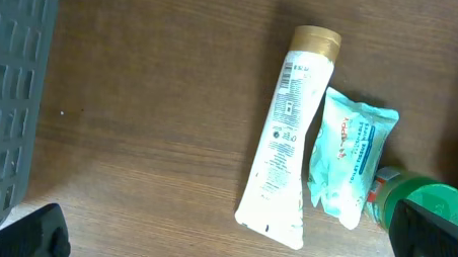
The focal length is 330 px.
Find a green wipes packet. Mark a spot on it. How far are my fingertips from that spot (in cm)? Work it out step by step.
Where the fingertips would meet: at (227, 220), depth ~ 9.5 cm
Green wipes packet: at (359, 123), depth ~ 32.1 cm
Forward = object depth - fingertip depth = 32.1 - 9.5 = 22.6 cm
Right of the fingertips ~ 12.6 cm
Down from the fingertips ~ -1.4 cm
Total distance = sqrt(forward**2 + right**2 + down**2) = sqrt(22.6**2 + 12.6**2 + (-1.4)**2) = 25.9 cm
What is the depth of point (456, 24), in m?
0.364
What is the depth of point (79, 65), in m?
0.353
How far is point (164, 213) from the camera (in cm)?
35.4
